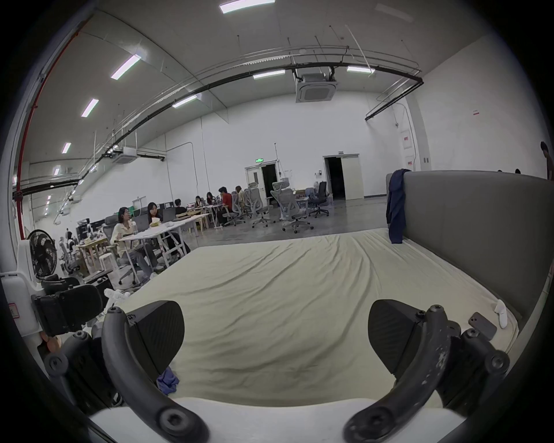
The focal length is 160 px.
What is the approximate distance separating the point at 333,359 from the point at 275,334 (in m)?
0.223

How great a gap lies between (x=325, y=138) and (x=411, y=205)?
6.740 metres

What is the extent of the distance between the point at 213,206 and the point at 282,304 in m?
4.851

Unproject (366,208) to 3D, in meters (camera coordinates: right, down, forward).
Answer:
(2.901, -0.441, 4.826)

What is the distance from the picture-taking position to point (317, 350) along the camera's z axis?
1.300ft

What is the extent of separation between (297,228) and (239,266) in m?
2.743

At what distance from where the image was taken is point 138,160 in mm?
7590

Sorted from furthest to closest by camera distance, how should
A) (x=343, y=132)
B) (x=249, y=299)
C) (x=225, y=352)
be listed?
1. (x=343, y=132)
2. (x=249, y=299)
3. (x=225, y=352)

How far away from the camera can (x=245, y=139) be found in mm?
6860

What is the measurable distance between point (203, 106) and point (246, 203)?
17.018 ft

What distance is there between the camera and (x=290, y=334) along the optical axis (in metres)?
0.481

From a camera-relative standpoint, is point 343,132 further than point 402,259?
Yes

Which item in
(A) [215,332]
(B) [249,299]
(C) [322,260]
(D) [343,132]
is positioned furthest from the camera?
(D) [343,132]

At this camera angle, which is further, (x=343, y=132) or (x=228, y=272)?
(x=343, y=132)

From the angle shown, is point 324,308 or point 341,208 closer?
point 324,308

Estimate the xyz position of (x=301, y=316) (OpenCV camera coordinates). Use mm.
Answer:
(93, 367, 562)

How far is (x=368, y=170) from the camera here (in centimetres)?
654.7

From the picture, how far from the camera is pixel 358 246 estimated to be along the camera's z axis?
1.091 metres

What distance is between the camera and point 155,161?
7.492 meters

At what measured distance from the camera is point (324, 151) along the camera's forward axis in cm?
663.0

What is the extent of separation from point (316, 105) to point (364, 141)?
2786mm

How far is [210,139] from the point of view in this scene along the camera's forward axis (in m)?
6.990

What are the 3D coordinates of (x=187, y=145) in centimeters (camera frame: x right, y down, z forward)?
(-470.7, -401.1, 713.6)
